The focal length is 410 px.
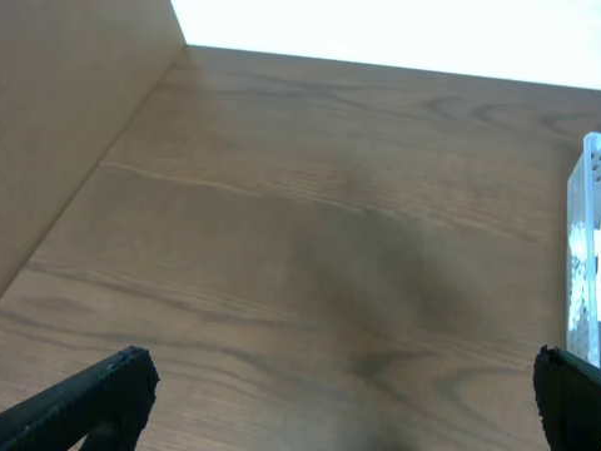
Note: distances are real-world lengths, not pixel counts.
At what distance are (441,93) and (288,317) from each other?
484mm

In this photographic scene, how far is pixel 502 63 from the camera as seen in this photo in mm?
693

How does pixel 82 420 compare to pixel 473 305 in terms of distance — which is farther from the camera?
pixel 473 305

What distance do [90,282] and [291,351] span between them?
0.984ft

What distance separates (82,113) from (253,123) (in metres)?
0.27

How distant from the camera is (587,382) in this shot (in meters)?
0.07

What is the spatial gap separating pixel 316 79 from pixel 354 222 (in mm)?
332

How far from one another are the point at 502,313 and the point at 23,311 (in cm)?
62.7

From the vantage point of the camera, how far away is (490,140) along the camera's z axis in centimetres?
63.6

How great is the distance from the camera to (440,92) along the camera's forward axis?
0.71 m

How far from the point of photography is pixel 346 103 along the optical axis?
0.72 meters

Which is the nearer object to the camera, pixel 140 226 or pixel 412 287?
pixel 412 287

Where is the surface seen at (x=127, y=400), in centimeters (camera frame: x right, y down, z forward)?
(-3.7, 3.7, 9.0)

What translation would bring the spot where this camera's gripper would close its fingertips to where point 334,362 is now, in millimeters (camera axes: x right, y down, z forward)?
(33, 129, 386)

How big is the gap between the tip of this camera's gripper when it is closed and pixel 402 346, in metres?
0.42

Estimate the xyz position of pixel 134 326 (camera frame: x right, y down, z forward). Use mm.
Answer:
(-211, 129, 541)

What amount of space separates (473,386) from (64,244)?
1.943ft

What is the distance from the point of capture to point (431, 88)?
719mm

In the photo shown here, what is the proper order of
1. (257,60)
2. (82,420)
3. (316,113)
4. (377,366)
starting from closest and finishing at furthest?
(82,420), (377,366), (316,113), (257,60)

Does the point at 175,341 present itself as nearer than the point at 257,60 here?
Yes

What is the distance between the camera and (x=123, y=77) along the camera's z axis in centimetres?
73.4

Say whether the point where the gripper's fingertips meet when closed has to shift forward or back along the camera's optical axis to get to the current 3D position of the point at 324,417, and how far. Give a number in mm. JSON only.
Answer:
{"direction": "forward", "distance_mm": 355}

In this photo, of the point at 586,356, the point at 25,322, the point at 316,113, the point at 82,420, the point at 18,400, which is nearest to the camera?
the point at 82,420

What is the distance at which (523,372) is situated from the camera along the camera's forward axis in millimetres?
444

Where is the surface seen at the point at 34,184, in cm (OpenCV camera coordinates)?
(-37.6, -5.8, 61.3)

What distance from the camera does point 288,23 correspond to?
0.77 m

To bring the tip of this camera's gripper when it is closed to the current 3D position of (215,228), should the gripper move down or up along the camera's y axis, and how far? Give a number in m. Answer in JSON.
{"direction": "up", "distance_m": 0.029}
